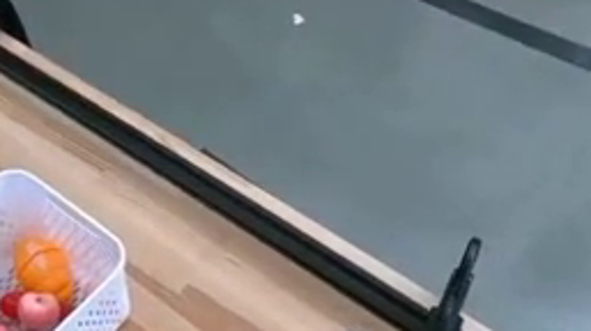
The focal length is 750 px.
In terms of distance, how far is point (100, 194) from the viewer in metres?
0.679

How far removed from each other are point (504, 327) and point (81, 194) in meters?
1.140

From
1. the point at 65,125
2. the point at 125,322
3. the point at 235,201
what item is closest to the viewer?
the point at 125,322

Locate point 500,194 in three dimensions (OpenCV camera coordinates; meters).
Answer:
(0.455, 0.071, 1.807)

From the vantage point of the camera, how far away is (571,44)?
211.3 cm

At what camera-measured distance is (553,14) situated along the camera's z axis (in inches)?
86.23

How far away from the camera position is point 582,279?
1672mm

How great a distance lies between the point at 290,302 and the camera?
61.4 centimetres

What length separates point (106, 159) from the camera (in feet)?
2.315

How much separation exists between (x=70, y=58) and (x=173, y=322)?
161.8cm

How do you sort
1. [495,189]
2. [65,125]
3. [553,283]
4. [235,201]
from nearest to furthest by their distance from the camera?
[235,201] → [65,125] → [553,283] → [495,189]

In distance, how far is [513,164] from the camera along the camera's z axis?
186.1cm

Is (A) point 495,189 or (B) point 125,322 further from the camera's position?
(A) point 495,189

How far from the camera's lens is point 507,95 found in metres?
2.000

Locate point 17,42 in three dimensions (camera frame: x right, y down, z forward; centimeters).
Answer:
(-30.7, -13.7, 80.1)

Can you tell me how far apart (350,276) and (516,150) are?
1354 mm

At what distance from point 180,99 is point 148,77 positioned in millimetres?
129

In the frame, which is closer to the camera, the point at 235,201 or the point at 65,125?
the point at 235,201

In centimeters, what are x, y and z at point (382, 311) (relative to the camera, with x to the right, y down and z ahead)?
(6.7, 11.7, 60.3)

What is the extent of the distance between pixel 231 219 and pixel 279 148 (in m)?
1.215

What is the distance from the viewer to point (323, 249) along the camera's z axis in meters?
0.637

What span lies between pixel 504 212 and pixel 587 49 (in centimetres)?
59.1
